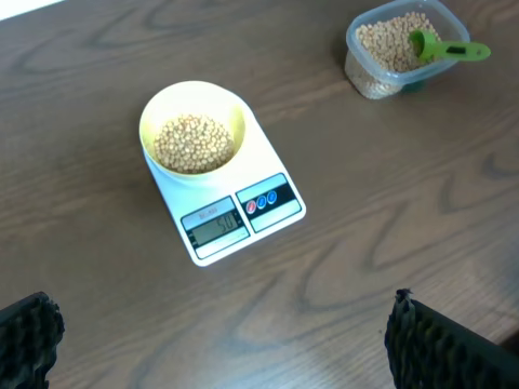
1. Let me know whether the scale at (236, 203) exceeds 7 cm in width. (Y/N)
Y
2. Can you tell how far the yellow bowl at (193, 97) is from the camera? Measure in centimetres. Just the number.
41.6
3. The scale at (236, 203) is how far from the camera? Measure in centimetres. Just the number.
42.4
